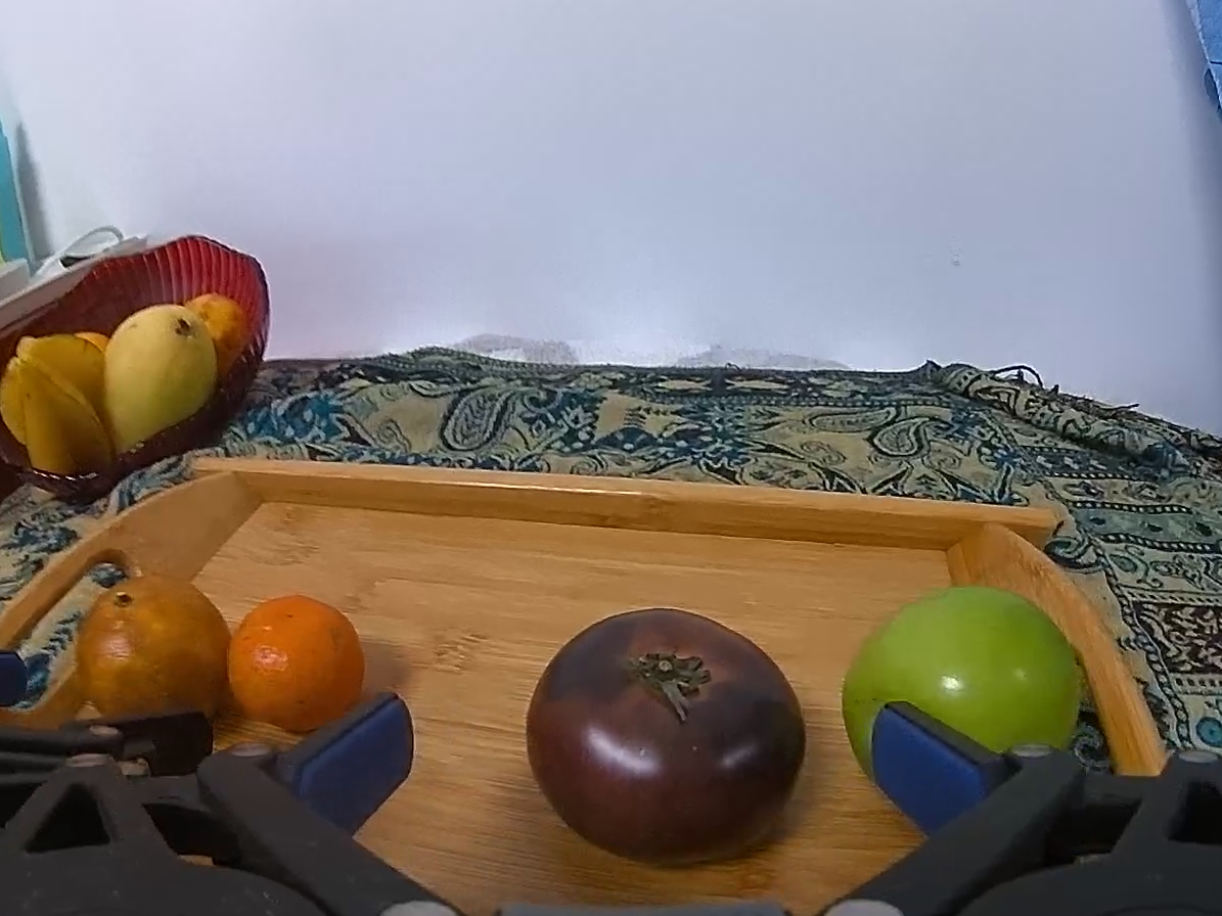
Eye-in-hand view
Measured in real life, the narrower of the tangerine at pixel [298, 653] and the dark purple tomato at pixel [667, 736] is the tangerine.
If the robot picked up the wooden tray at pixel [462, 575], it would carry it to the dark purple tomato at pixel [667, 736] by moving it to the right in the frame.
For the tangerine to get to the dark purple tomato at pixel [667, 736], it must be dragged across the image to the right.
Vertical direction in the photo, the dark purple tomato at pixel [667, 736] to the wooden tray at pixel [462, 575]: up.
